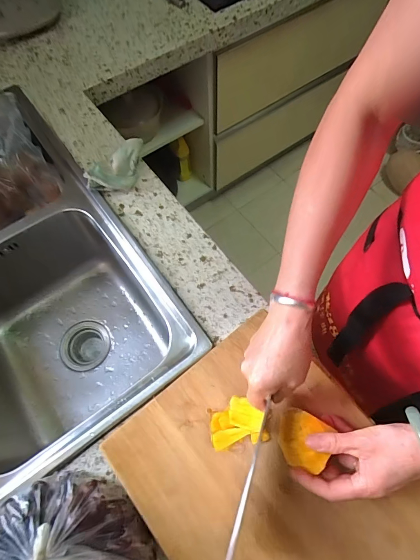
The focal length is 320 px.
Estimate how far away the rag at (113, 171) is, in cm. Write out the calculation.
Opposite edges: (87, 185), (143, 144)
True size: about 13.0 cm
Size in the image = sqrt((143 - 87)^2 + (185 - 144)^2) = 69 px
Distance = focal length * true size / size in the image = 320 * 13.0 / 69 = 60.3 cm
